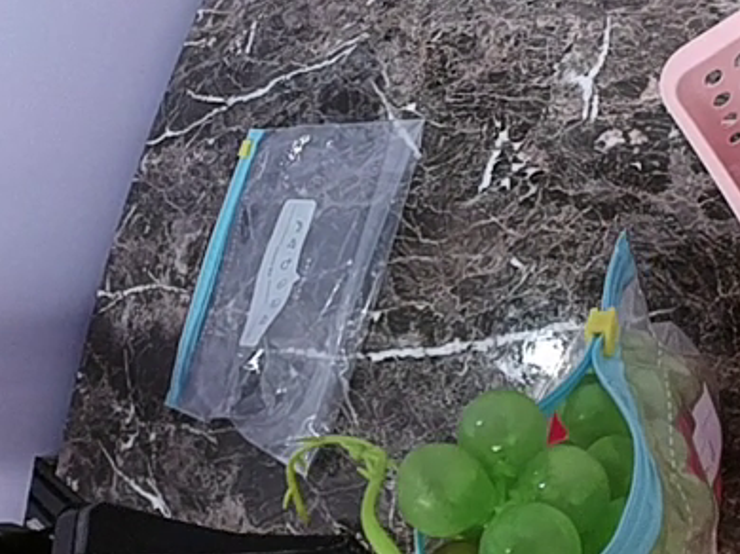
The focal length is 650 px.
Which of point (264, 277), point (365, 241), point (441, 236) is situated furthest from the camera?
point (264, 277)

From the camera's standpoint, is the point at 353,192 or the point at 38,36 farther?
the point at 38,36

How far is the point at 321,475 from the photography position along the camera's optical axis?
1.234ft

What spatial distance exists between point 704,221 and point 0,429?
652mm

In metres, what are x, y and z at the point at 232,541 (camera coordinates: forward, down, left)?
(0.159, 0.069, 0.037)

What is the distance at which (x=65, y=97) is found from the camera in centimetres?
62.1

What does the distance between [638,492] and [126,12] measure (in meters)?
0.727

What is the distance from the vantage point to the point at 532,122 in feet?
1.159

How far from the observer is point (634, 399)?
128mm

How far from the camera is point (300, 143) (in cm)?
47.4

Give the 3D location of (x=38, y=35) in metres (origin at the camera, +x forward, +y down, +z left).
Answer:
(0.589, -0.248, 0.350)

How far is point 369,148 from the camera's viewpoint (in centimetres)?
42.8

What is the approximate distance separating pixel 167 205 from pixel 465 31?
0.315m

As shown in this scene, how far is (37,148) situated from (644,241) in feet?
1.901

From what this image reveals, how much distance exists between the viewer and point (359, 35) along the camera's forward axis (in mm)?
474

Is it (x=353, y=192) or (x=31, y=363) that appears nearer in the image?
(x=353, y=192)

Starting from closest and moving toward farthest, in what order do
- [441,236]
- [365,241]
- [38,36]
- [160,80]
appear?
[441,236]
[365,241]
[38,36]
[160,80]

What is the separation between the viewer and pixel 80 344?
0.658 meters

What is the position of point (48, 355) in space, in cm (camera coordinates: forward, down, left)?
(62.9, 8.2, 34.1)

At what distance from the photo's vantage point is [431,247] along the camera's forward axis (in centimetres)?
37.3

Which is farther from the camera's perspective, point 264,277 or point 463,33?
point 264,277

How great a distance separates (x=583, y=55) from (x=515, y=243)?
0.118 m

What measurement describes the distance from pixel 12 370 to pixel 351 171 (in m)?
0.428
